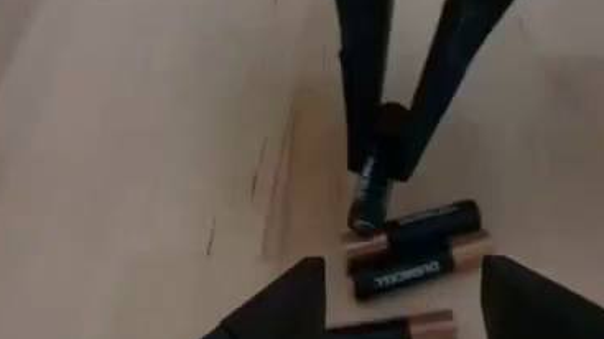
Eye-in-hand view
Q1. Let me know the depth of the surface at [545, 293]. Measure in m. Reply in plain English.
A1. Estimated at 0.081 m.

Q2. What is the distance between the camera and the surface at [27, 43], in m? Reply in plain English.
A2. The camera is 0.219 m from the surface at [27, 43].

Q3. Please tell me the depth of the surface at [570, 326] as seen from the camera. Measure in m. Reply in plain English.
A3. Close to 0.069 m.

